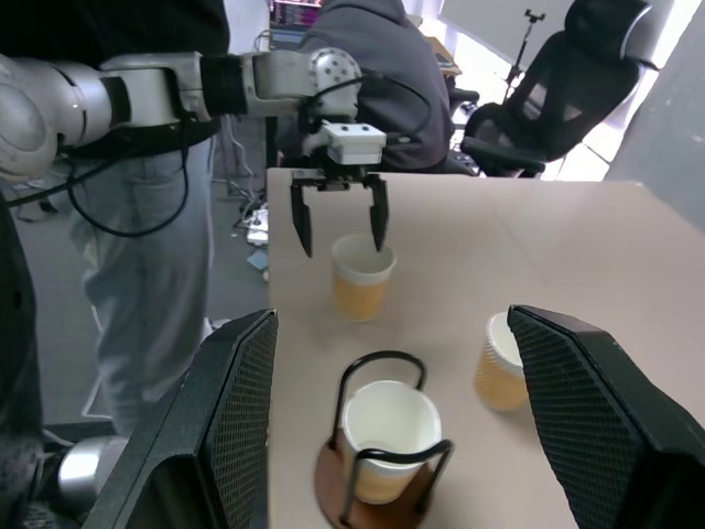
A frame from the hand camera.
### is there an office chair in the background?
yes, there's a black one at the back on the right.

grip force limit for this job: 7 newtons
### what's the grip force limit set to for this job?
the grip force limit is 7 newtons.

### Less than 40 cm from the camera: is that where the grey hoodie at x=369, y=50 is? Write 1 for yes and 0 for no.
0

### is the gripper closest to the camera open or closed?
it's open

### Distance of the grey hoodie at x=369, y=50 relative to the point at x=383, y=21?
About 8.5 cm apart.

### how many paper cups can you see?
there are three paper cups.

